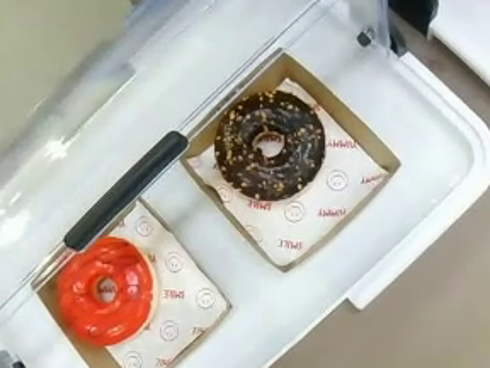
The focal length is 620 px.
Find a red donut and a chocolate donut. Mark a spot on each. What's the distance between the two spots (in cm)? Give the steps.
Red donut: pixel (104, 316), depth ~ 51.9 cm
Chocolate donut: pixel (274, 115), depth ~ 49.9 cm
Offset across the image ~ 22.0 cm
Depth offset = 51.9 - 49.9 = 2.0 cm
Total distance = sqrt(offset across the image**2 + depth offset**2) = sqrt(22.0**2 + 2.0**2) = 22.1 cm
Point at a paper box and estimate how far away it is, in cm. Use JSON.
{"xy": [286, 230], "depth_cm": 51.1}
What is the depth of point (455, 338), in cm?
47.2
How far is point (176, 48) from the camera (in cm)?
37.2
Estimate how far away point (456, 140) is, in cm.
47.4
